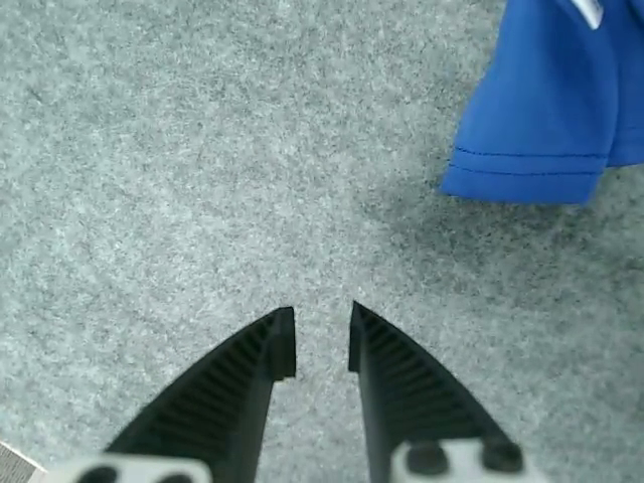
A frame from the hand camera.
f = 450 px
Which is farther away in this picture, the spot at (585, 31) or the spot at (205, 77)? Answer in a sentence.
Of the spot at (585, 31) and the spot at (205, 77), the one farther from the camera is the spot at (205, 77).
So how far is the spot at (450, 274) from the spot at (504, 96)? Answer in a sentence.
The spot at (504, 96) lies at a distance from the spot at (450, 274) of about 7.4 cm.
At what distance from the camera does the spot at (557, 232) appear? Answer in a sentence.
In camera coordinates, the spot at (557, 232) has a depth of 18.9 cm.
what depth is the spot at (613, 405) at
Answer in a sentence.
The spot at (613, 405) is at a depth of 19.9 cm.
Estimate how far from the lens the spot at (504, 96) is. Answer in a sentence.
The depth at the spot at (504, 96) is 15.9 cm.
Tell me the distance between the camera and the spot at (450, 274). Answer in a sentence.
From where the picture was taken, the spot at (450, 274) is about 19.4 cm away.
